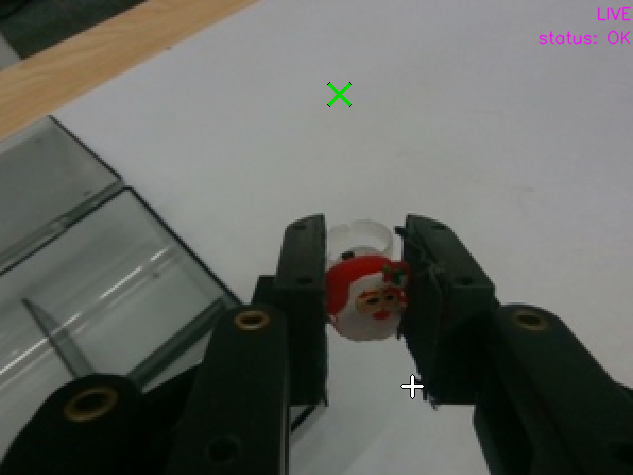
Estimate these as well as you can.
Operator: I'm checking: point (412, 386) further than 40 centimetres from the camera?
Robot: nope
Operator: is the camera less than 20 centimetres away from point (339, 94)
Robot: nope
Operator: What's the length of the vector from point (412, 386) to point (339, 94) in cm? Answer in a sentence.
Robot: It's about 18.5 centimetres.
